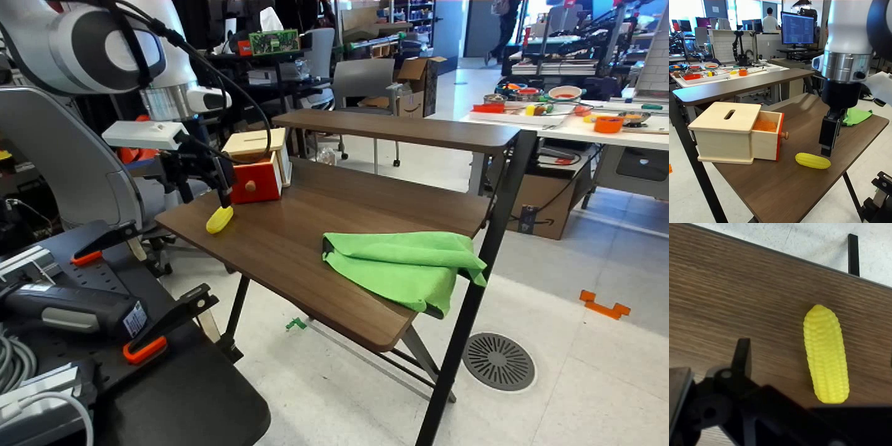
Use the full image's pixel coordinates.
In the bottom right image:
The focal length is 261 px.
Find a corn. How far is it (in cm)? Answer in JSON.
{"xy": [826, 355], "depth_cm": 22.0}
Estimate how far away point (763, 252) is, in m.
0.219
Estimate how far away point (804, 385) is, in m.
0.261
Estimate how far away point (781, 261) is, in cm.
22.1
